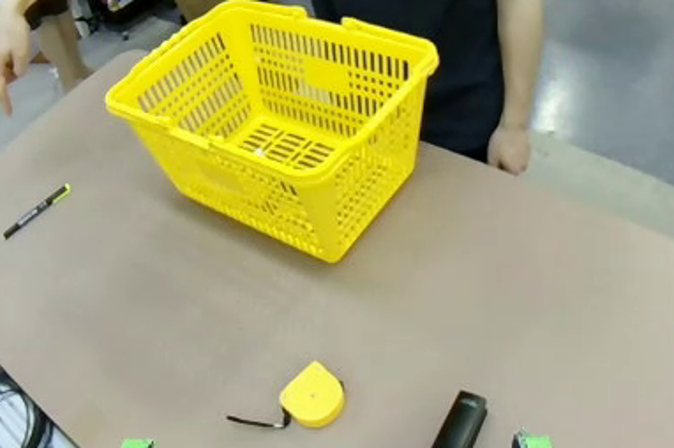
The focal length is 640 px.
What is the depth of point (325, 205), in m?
0.664
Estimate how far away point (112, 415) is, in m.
0.687
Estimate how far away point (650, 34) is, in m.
2.508
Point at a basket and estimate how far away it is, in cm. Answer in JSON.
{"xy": [279, 117], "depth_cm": 94.6}
